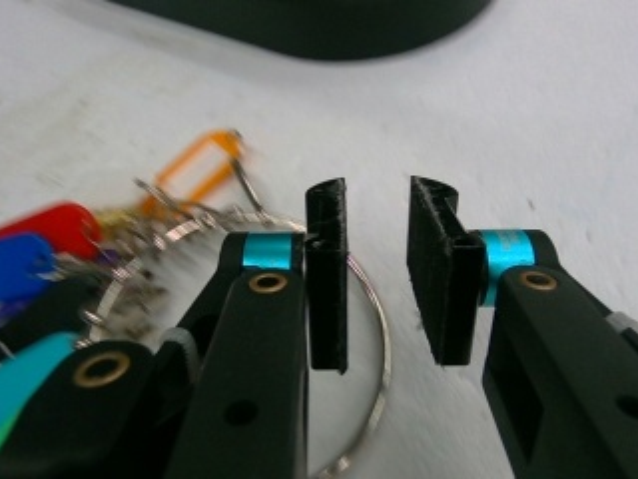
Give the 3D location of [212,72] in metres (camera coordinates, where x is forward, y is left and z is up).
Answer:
(0.220, 0.053, 0.084)

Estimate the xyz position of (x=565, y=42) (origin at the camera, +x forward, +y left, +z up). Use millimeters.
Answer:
(190, -112, 89)

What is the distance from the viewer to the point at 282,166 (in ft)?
0.582

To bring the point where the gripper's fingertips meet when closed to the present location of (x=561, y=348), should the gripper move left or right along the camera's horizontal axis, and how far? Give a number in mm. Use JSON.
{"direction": "right", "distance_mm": 18}

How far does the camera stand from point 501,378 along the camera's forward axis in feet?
0.246

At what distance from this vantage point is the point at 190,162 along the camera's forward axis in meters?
0.180

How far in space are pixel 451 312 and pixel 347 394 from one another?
0.054 meters

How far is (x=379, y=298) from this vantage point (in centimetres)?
13.9

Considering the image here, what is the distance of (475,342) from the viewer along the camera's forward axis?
125 mm

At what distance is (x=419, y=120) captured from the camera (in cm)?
17.8

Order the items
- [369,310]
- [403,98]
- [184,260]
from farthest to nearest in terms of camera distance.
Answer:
[403,98] → [184,260] → [369,310]

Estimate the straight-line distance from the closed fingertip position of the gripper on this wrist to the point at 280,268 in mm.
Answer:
39

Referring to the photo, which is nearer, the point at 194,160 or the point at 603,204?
the point at 603,204

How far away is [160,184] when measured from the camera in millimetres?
178

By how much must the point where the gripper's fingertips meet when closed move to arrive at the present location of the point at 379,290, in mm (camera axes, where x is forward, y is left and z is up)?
(29, -5, -10)

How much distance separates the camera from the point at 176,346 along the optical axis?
68mm

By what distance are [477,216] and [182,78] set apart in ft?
0.528

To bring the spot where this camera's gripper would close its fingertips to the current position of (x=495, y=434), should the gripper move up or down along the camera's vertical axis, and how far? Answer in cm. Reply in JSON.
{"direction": "down", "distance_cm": 4.5}

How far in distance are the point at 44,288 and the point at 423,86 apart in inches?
6.49

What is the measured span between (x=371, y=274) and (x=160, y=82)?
15.5 cm

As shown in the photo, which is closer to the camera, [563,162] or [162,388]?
[162,388]

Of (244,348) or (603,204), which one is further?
(603,204)

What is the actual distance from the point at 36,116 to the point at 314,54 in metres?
0.143

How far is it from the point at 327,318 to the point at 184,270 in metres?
0.086

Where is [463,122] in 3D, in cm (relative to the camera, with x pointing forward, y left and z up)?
(17.4, -5.9, 4.8)

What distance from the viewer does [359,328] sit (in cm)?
13.5

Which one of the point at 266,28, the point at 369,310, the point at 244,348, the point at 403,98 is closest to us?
the point at 244,348
